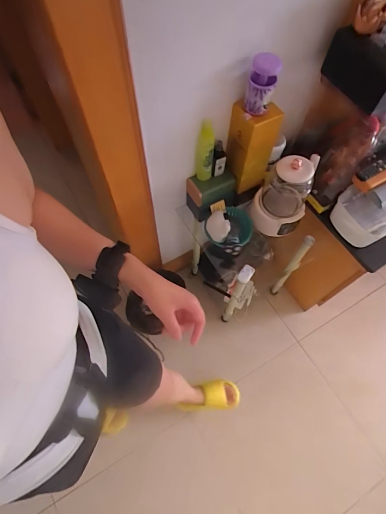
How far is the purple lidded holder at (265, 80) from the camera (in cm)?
77.0
